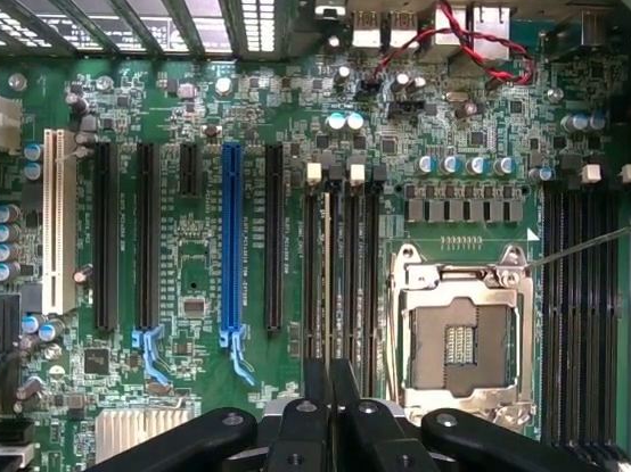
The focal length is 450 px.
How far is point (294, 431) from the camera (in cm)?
9.0
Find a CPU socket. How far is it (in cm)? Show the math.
Location: (460, 319)
Opposite edges: (387, 336), (533, 338)
Span in pixels = √((533 − 387)² + (338 − 336)²) = 146 px
Physical span ≈ 7.8 cm
Depth = focal length × physical span / span in pixels = 450 × 7.8 / 146 = 24.0 cm
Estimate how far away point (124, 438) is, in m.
0.218
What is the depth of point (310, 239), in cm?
22.3
